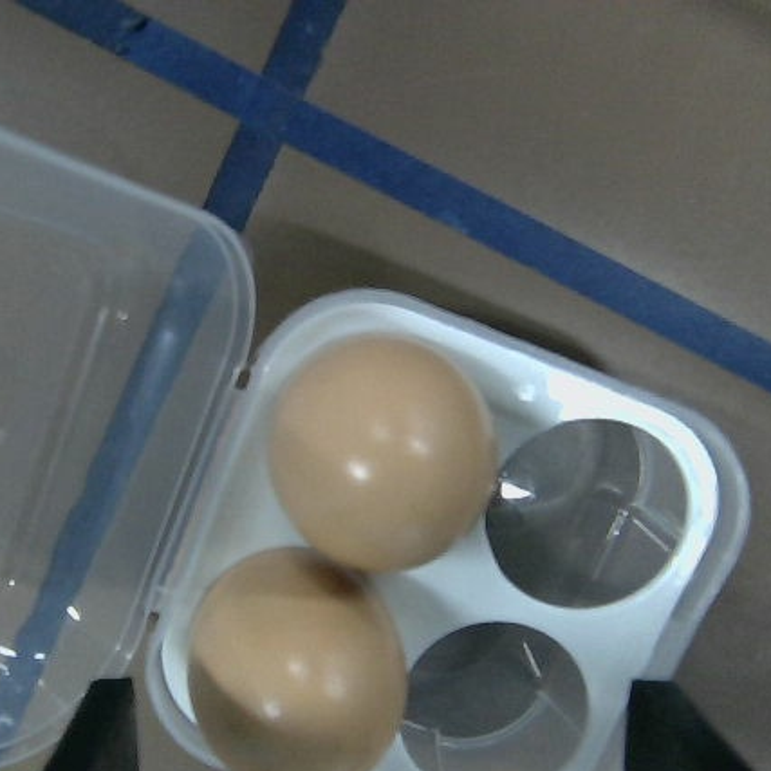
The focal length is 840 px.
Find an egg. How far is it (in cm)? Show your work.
Pixel: (300, 672)
Edges: (195, 613), (393, 739)
Size in the image = √((393 − 195)² + (739 − 613)²) = 235 px
True size ≈ 4.4 cm
Distance = focal length × true size / size in the image = 840 × 4.4 / 235 = 15.7 cm
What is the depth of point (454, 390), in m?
0.142
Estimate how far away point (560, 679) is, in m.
0.187
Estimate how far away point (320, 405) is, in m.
0.143
